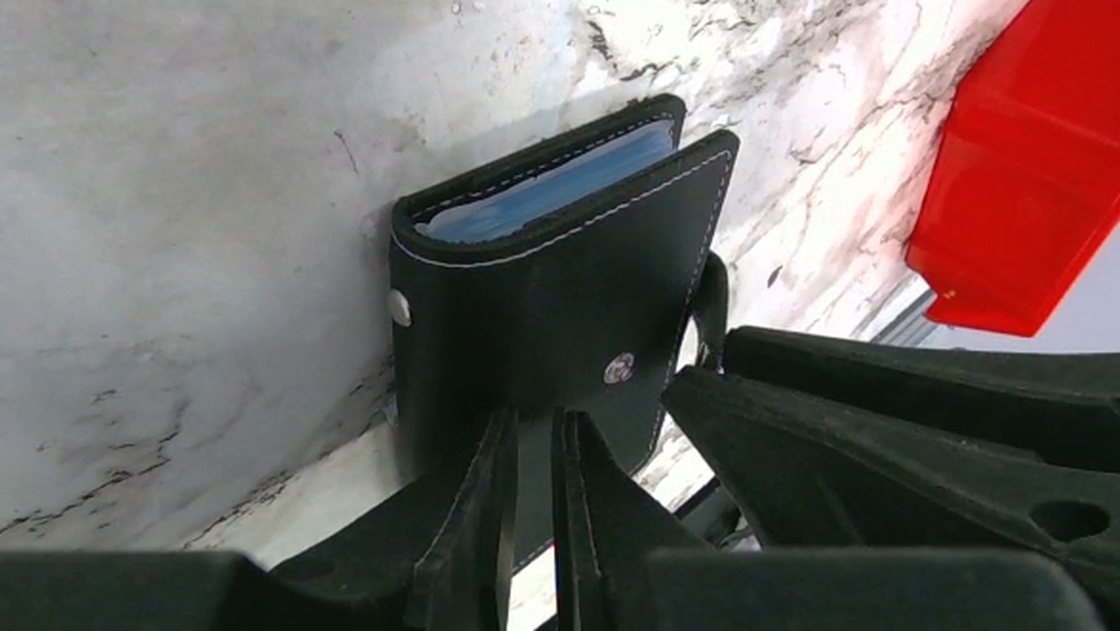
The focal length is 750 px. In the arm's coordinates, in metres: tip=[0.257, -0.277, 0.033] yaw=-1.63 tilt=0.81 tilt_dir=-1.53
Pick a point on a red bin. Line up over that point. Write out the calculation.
Red bin: at (1060, 122)
Spot straight below the gripper: (528, 420)
Offset right in the image ≈ 0.266 m
Offset up in the image ≈ -0.034 m (measured parallel to the ground, though from here the point appears above the landing spot)
Image right, in the arm's axes = (cos(yaw), sin(yaw)) = (cos(-1.63), sin(-1.63)) = (-0.059, -0.998)
Image up, in the arm's axes = (-sin(yaw), cos(yaw)) = (0.998, -0.059)
Move = offset right · image right + offset up · image up = 0.266 · (-0.059, -0.998) + (-0.034) · (0.998, -0.059) = (-0.050, -0.263) m
Goal = tip + move = (0.257, -0.277) + (-0.050, -0.263) = (0.207, -0.540) m
Length of the move = √((-0.050)² + (-0.263)²) = 0.268 m
Lined up already (within 0.02 m)? 0.268 ≥ 0.02, so no
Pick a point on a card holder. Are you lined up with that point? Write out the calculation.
Card holder: at (547, 269)
Spot straight below the gripper: (528, 420)
Offset right in the image ≈ 0.005 m
Offset up in the image ≈ 0.038 m
Image right, in the arm's axes = (cos(yaw), sin(yaw)) = (cos(-1.63), sin(-1.63)) = (-0.059, -0.998)
Image up, in the arm's axes = (-sin(yaw), cos(yaw)) = (0.998, -0.059)
Move = offset right · image right + offset up · image up = 0.005 · (-0.059, -0.998) + 0.038 · (0.998, -0.059) = (0.038, -0.007) m
Goal = tip + move = (0.257, -0.277) + (0.038, -0.007) = (0.295, -0.284) m
Length of the move = √(0.038² + (-0.007)²) = 0.039 m
Lined up (within 0.02 m)? 0.039 ≥ 0.02, so no
